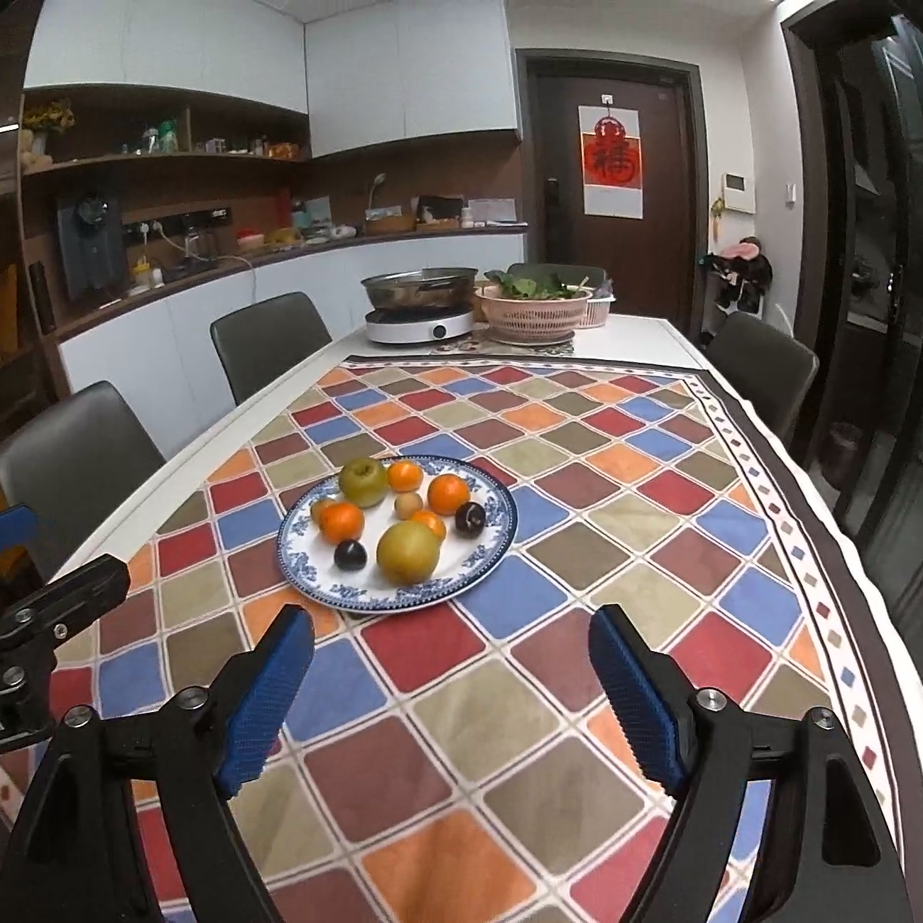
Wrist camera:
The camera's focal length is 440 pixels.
the green apple, width
Answer in cm. Digits only.
4.7

What's the z-distance of the green apple from the camera, in cm? Digits only.
39.9

Is the yellow-green pear or the steel pot the nearer one?
yellow-green pear

How far away does the blue-and-white patterned plate sit from the point where this was shot, in cm? Digits only.
35.2

